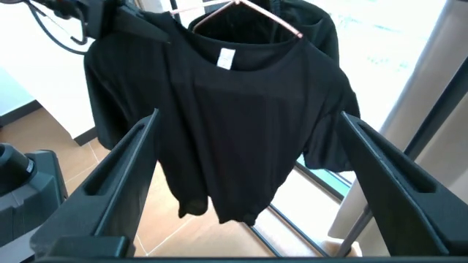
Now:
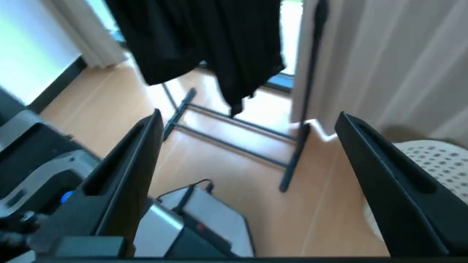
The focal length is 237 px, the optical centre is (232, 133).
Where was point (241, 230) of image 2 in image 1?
out of view
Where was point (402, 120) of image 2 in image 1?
out of view
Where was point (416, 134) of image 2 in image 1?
out of view
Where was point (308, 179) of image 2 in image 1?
out of view
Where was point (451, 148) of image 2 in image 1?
out of view
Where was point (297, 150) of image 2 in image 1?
out of view
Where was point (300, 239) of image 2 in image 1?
out of view
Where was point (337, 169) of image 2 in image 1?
out of view
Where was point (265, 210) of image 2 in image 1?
out of view
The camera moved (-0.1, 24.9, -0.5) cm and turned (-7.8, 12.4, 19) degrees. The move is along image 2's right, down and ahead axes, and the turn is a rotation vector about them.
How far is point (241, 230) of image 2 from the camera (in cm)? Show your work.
Match in image 1: out of view, so can't triangulate
Depth by eye ~ 84.3 cm
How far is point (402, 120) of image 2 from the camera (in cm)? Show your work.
Match in image 1: out of view, so can't triangulate
Depth by eye ~ 99.2 cm
